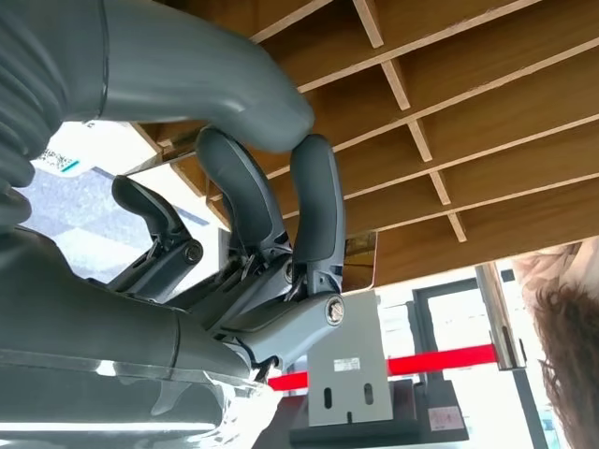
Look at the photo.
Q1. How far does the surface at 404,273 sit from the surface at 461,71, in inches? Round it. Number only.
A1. 4

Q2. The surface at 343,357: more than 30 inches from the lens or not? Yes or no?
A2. Yes.

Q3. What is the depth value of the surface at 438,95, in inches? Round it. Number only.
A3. 6

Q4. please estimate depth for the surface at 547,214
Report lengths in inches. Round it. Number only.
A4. 7

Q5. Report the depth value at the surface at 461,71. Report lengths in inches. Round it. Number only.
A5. 6

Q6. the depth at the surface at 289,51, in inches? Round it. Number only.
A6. 6

